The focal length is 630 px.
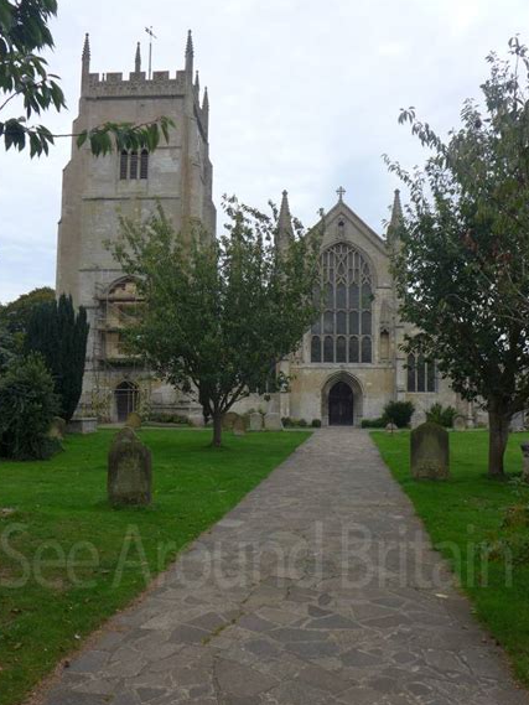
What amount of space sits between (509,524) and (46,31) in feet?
16.1

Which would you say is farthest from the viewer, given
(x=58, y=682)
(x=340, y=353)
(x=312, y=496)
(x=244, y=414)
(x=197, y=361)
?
(x=340, y=353)

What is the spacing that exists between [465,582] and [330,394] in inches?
1509

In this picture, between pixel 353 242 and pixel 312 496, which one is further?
pixel 353 242

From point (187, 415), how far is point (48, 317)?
13073 millimetres

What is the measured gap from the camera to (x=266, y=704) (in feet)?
12.0

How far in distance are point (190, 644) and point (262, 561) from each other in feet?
7.79

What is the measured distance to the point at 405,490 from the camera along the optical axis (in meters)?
12.1

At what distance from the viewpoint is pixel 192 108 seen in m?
42.1

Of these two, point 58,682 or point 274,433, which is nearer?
point 58,682

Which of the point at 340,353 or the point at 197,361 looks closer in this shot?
the point at 197,361

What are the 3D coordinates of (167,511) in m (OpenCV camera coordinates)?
(-1.48, 2.42, 9.51)

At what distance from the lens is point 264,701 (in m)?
3.69

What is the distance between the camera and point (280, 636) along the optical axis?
15.5 ft

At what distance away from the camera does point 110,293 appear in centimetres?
4076

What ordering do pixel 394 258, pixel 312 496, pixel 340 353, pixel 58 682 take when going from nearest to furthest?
pixel 58 682
pixel 312 496
pixel 394 258
pixel 340 353

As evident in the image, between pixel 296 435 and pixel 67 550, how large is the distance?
2323cm

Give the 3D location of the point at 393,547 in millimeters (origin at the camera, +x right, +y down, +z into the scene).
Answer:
(1574, 2378, 7636)

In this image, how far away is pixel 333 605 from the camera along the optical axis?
547cm

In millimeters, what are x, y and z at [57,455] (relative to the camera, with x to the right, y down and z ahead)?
(-6182, 3073, 18601)

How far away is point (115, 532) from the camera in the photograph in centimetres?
796

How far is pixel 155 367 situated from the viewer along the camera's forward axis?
21323mm

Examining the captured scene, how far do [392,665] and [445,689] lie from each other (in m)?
0.42
